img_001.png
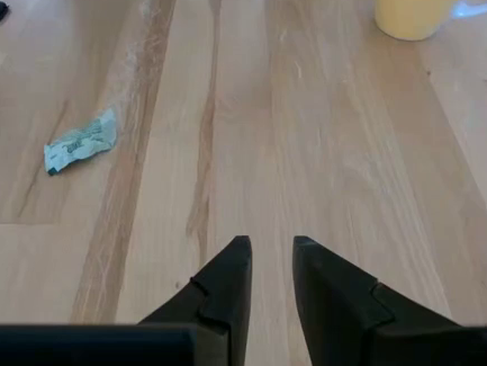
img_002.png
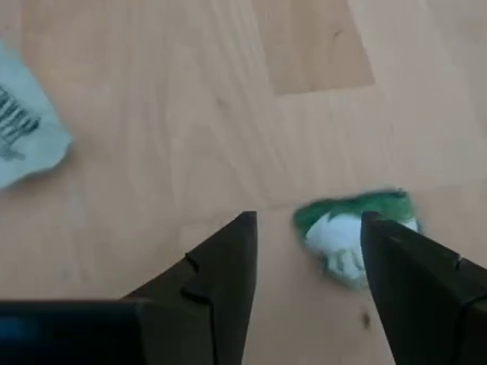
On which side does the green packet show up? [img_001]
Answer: Left
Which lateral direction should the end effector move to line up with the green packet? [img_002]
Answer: Left
